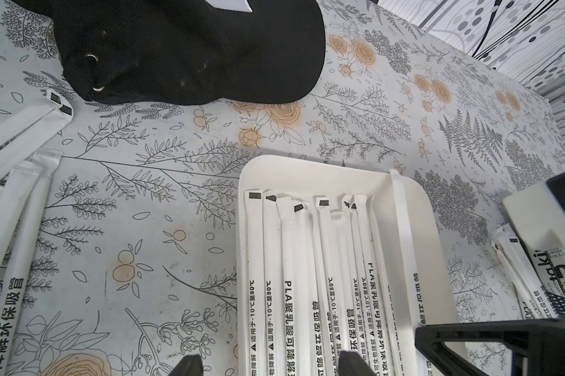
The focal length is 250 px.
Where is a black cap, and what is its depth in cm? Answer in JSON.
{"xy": [194, 47], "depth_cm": 18.3}
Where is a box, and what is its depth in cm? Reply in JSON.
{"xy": [313, 309], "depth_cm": 19.5}
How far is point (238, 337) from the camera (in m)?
0.174
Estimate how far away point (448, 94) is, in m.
0.380
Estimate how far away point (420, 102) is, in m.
0.346
